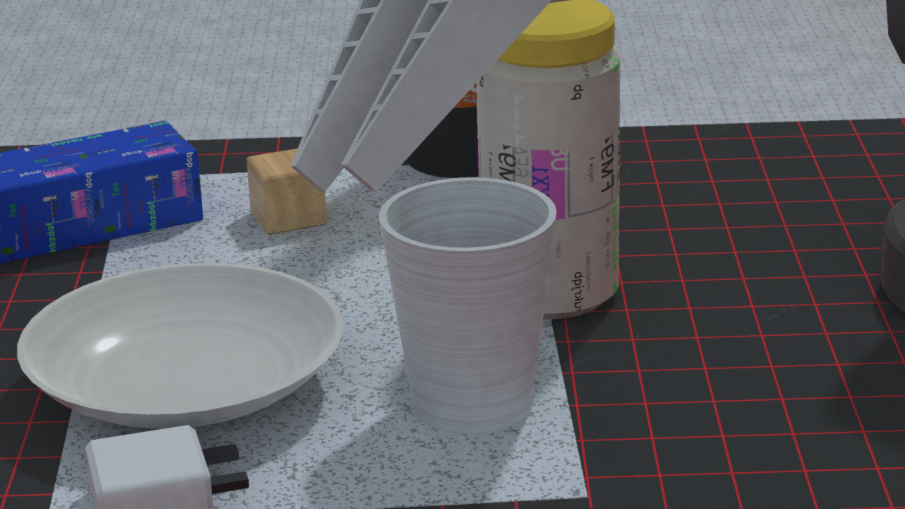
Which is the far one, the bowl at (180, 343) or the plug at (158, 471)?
the bowl
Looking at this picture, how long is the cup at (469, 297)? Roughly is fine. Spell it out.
one hundred eight millimetres
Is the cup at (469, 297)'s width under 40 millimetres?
nope
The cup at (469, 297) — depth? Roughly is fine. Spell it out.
eight hundred twenty-six millimetres
